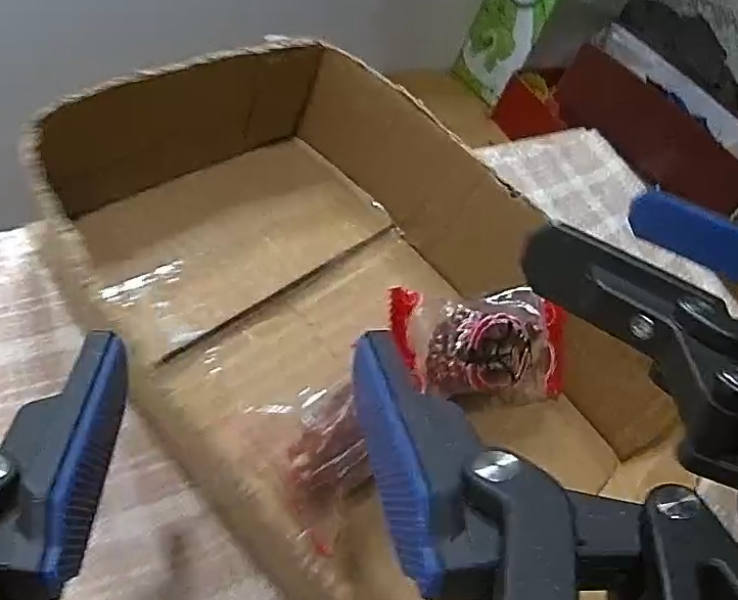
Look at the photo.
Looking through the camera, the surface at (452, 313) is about 245 millimeters away.
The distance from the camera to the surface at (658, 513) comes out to 77 millimeters.
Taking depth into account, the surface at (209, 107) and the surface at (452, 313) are 136 millimeters apart.
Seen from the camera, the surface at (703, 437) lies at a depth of 103 millimeters.
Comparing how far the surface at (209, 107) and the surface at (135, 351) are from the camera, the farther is the surface at (209, 107).
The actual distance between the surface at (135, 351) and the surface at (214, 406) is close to 61 millimeters.
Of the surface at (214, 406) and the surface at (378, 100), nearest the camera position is the surface at (214, 406).
